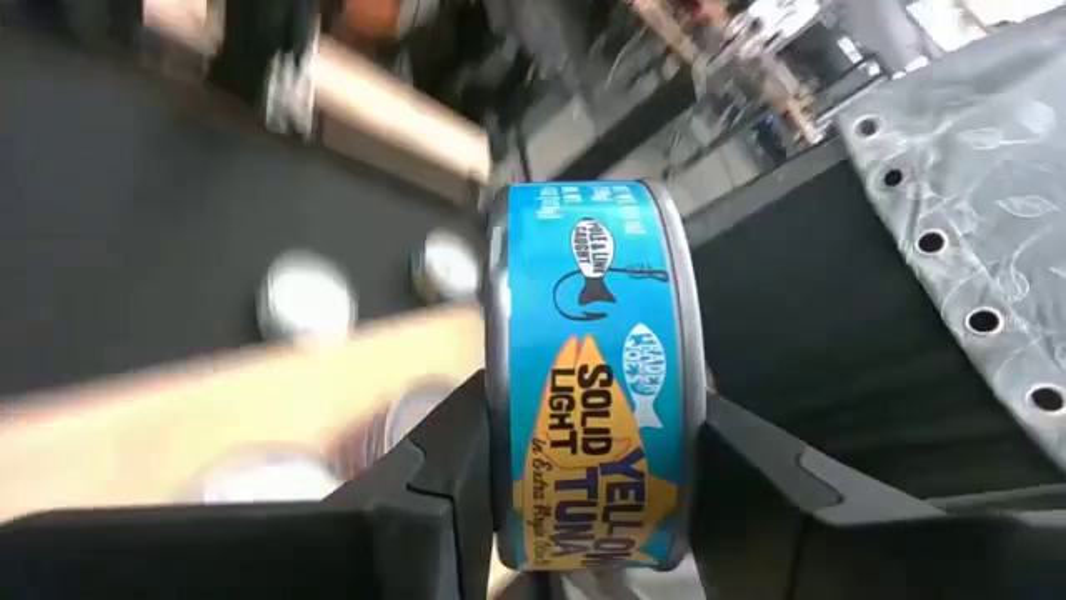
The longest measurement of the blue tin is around 0.068 metres.
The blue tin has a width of 0.034 metres.
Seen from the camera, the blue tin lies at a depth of 0.082 metres.
